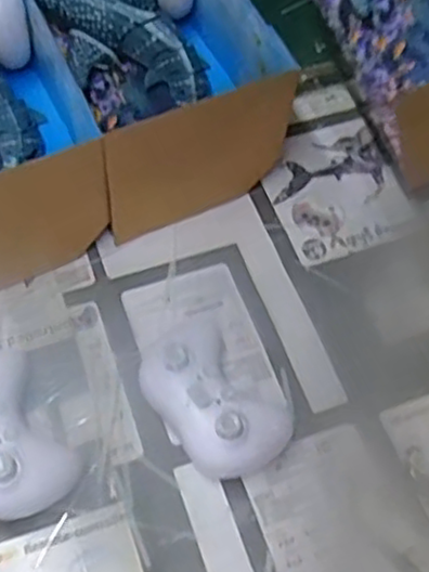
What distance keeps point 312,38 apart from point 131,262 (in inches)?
12.00

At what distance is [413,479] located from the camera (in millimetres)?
513

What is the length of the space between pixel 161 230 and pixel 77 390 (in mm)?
158

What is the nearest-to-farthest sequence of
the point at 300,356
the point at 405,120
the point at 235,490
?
1. the point at 235,490
2. the point at 300,356
3. the point at 405,120

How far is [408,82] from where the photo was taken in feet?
1.82

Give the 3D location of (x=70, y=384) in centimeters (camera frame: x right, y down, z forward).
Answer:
(-10.5, 7.1, 53.4)

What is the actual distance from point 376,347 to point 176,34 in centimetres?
31.1

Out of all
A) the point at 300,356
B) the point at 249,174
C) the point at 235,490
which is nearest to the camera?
the point at 235,490

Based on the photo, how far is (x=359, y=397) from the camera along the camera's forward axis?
1.794 feet

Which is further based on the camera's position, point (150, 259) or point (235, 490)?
point (150, 259)

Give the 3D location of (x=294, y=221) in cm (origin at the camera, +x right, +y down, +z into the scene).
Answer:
(6.7, -5.4, 62.1)

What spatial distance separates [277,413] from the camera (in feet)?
1.74

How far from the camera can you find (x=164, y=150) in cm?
59.0

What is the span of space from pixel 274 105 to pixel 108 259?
0.18 m

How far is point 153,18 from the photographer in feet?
2.03

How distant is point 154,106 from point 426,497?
374 millimetres

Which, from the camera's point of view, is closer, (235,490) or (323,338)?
(235,490)

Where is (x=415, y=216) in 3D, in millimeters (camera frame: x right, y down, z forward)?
(169, -59, 625)

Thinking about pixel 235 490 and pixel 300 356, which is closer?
pixel 235 490

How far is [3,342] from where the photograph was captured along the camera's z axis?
1.802ft

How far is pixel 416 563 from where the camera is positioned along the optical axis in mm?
469

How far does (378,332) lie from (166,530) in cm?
22.3

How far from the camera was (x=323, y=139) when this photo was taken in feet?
2.19
